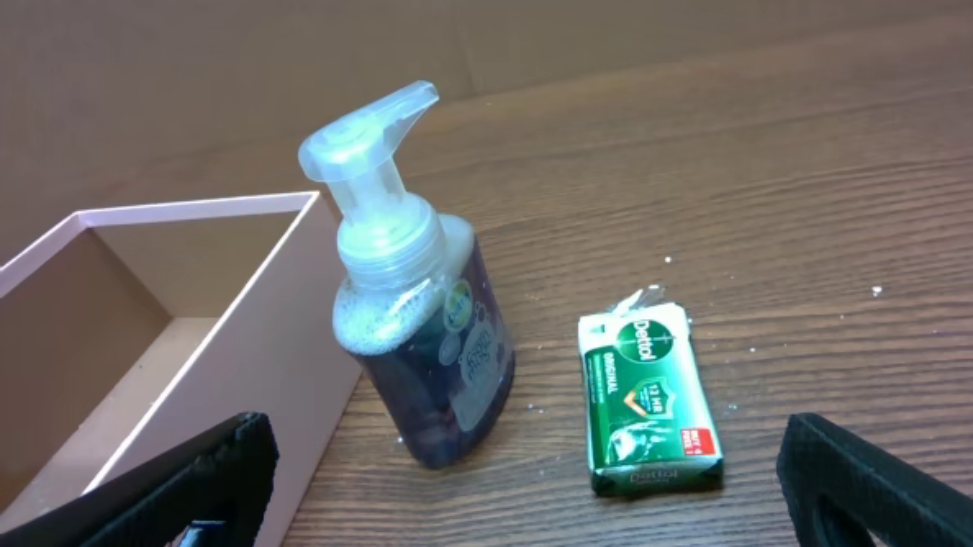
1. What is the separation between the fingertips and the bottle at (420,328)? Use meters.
0.123 m
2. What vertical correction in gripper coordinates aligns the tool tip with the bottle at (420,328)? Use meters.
down: 0.045 m
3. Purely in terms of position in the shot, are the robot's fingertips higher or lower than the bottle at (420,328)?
lower
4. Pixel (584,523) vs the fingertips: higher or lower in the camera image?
lower
